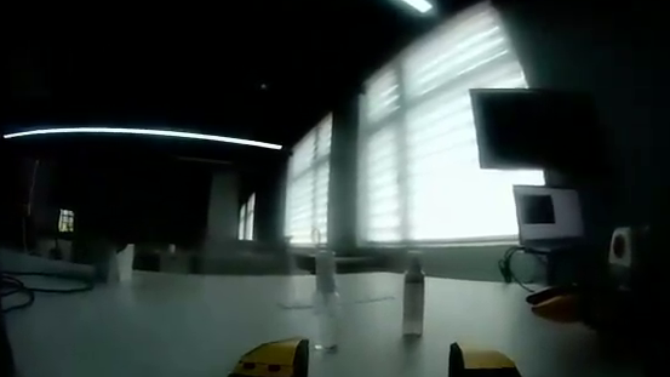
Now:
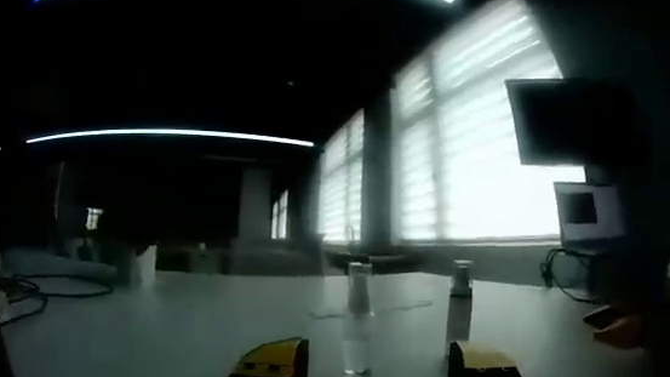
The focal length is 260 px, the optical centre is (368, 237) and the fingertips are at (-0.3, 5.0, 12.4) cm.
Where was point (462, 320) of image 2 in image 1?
[416, 304]
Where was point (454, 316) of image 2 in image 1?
[410, 301]
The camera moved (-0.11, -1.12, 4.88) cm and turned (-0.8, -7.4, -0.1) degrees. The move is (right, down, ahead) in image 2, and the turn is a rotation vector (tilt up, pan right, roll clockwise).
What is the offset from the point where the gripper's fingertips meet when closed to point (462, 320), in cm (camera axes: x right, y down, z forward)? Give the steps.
Match in image 1: (416, 304)
Lens distortion: too large to triangulate
Depth ≈ 28.4 cm
Right of the camera ≈ 11.2 cm
Down from the camera ≈ 9.9 cm
Offset = (right, down, depth) - fingertips = (11.2, 9.9, 28.4) - (-0.3, 5.0, 12.4) = (11.5, 4.9, 16.0) cm
Between the fingers? no
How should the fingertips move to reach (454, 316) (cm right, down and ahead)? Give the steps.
Match in image 1: (410, 301)
Lens distortion: too large to triangulate
Depth ≈ 28.8 cm
Right of the camera ≈ 10.4 cm
Down from the camera ≈ 9.4 cm
Offset = (right, down, depth) - fingertips = (10.4, 9.4, 28.8) - (-0.3, 5.0, 12.4) = (10.7, 4.4, 16.4) cm
Between the fingers? no
